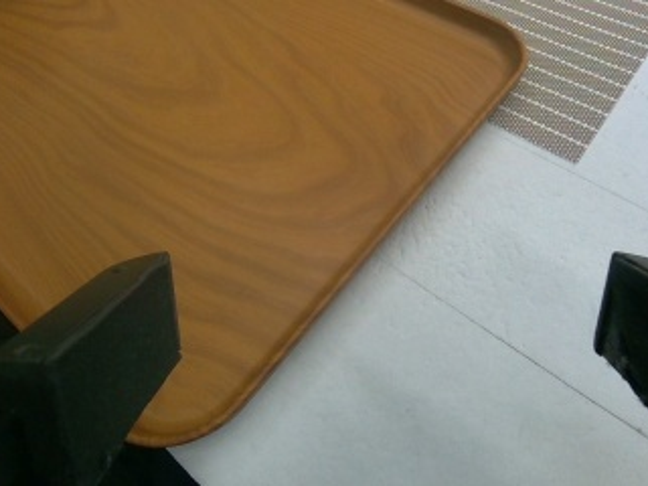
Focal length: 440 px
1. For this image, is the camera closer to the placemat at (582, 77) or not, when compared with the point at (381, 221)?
No
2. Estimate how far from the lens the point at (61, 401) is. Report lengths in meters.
0.060 meters
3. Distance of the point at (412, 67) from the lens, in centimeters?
23.5 centimeters
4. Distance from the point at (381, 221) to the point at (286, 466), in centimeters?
10.3 centimeters
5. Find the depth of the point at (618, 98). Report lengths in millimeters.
220 millimeters
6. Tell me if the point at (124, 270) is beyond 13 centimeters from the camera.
No
